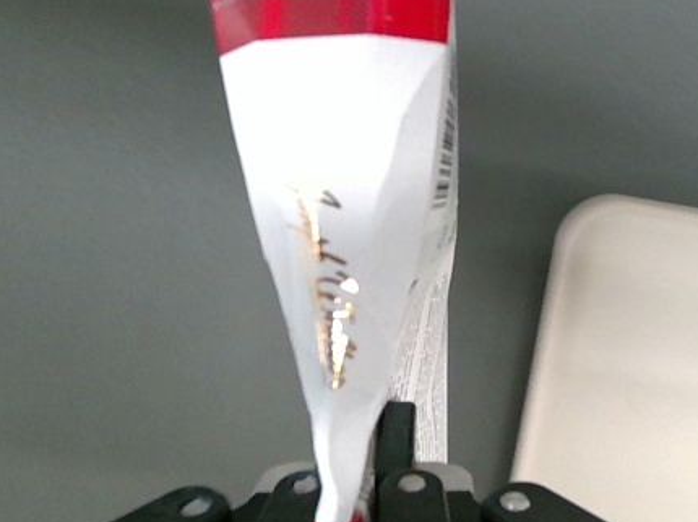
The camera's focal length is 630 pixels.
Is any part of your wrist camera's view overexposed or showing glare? Yes, there are bright reflections on the shiny gold lettering.
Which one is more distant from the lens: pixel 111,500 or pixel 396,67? My answer is pixel 111,500.
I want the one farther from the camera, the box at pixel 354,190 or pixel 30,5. Pixel 30,5 is further.
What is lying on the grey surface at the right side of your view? A pale, round-cornered tray-like object
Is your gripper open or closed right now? It is mostly closed, pinching the white end of a package.
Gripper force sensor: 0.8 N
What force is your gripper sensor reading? My gripper force sensor reads 0.8 N.
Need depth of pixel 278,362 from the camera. Around 409 mm.
